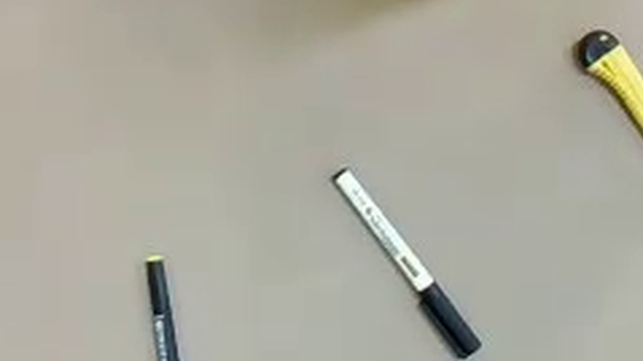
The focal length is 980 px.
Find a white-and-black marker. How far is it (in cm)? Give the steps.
Position in the image: (434, 300)
Edges: (339, 171), (472, 354)
Size in pixels = sqrt((472 - 339)**2 + (354 - 171)**2) = 226 px
Actual size ~ 13.8 cm
Distance from the camera = focal length * actual size / size in pixels = 980 * 13.8 / 226 = 59.8 cm
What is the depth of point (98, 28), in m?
0.582
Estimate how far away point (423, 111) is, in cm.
62.7
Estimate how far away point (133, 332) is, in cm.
52.8
